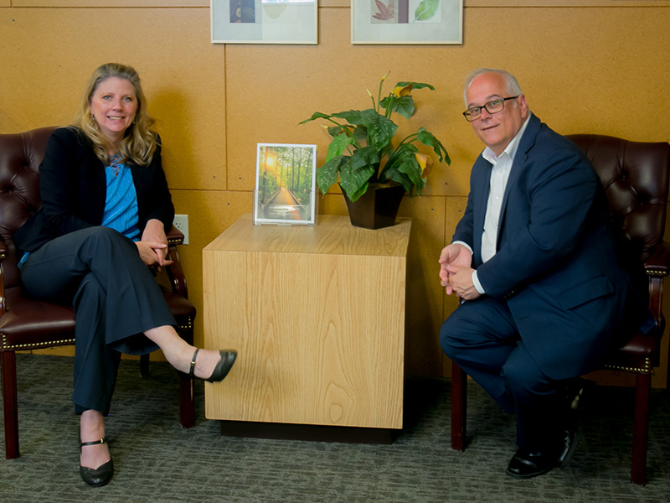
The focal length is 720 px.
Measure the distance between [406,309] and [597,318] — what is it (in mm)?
769

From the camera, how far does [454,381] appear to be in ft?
8.06

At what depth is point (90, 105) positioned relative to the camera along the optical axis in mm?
2676

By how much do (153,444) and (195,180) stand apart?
1.14 m

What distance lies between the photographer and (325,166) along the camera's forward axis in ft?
8.69

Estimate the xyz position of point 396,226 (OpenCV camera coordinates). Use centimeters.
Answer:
(24, -10, 278)

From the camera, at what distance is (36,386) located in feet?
9.72

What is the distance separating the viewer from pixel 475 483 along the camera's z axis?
7.36 feet

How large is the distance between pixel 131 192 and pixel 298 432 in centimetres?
109

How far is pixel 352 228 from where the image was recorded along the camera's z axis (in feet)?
8.93

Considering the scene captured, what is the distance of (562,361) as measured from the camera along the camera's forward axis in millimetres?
2118

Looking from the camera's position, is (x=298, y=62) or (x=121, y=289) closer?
(x=121, y=289)

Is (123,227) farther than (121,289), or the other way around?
(123,227)

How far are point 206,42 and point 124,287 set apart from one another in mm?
1198

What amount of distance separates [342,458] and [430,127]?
136 centimetres

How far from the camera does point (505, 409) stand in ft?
7.75

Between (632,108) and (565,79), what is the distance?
0.29 metres

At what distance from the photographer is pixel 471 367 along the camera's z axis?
236 cm

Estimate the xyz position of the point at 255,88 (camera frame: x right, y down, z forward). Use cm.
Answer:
(-33, -67, 297)

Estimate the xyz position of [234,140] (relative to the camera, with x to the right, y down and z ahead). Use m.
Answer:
(-0.42, -0.47, 3.03)
